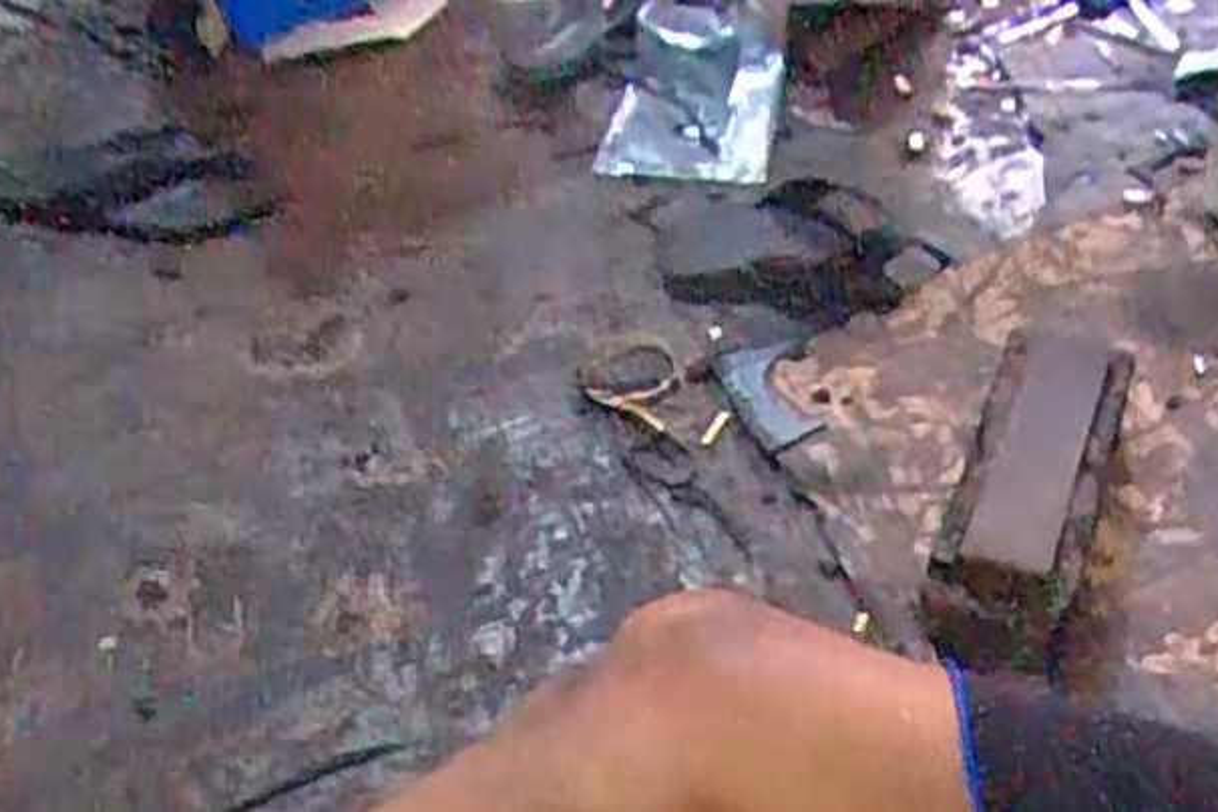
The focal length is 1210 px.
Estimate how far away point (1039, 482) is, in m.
0.707
